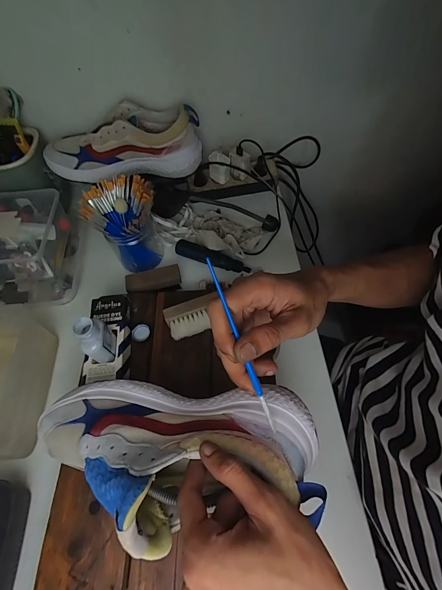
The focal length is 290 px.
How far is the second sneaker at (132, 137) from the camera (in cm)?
55.1
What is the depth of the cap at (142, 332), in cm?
44.6
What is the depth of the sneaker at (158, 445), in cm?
25.8
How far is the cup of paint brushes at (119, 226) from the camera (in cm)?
52.2
